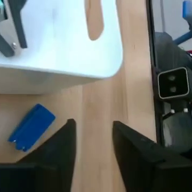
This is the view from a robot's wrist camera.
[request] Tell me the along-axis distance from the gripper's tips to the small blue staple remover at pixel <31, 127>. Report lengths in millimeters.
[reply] 44 millimeters
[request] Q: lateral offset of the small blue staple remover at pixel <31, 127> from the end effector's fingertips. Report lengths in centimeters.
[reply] left 5.5 centimeters
